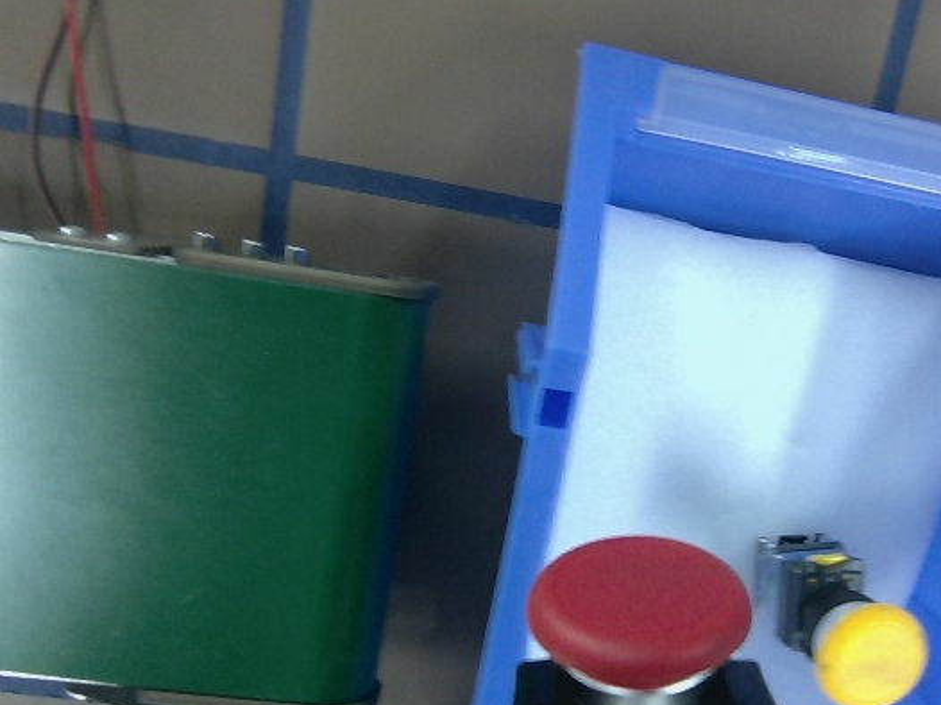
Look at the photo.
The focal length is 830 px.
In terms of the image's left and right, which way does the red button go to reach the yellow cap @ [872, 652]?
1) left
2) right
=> 2) right
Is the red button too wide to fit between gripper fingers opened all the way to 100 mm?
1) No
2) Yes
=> 1) No
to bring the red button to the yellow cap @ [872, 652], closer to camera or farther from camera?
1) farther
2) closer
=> 1) farther
